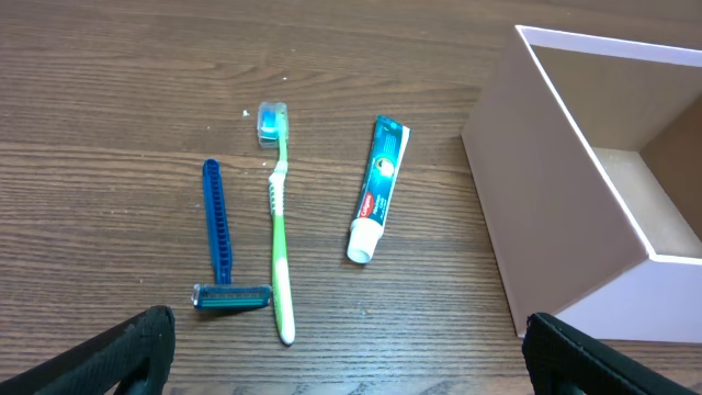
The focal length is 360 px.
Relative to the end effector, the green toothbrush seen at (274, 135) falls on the left.
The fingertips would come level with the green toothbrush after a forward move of twenty centimetres.
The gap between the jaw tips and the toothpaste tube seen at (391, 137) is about twenty-two centimetres.
